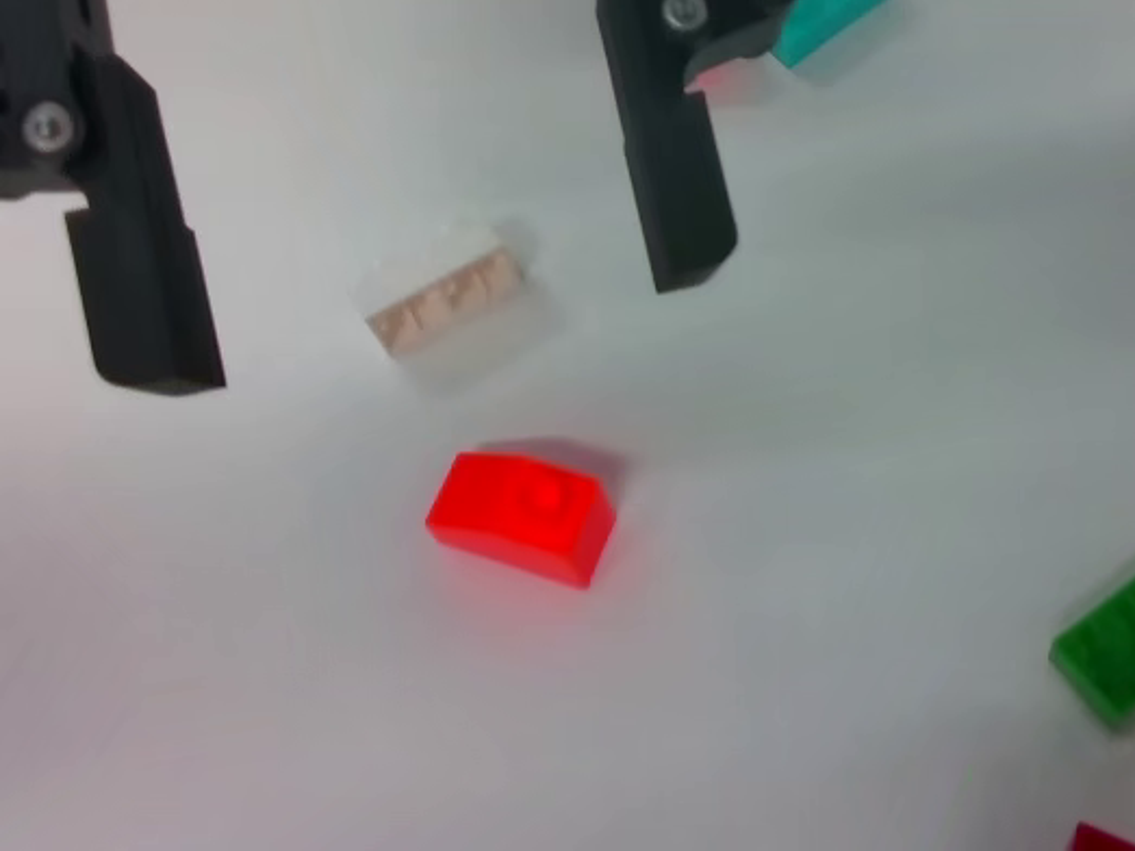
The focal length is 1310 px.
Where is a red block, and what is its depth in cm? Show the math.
Pixel: (524, 513)
Opposite edges: (443, 486), (606, 539)
Size in the image = √((606 - 443)² + (539 - 486)²) = 171 px
Real size ≈ 3.2 cm
Distance = focal length · real size / size in the image = 1310 · 3.2 / 171 = 24.5 cm
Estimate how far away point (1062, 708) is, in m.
0.225
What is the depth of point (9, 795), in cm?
23.8
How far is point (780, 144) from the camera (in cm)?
28.5
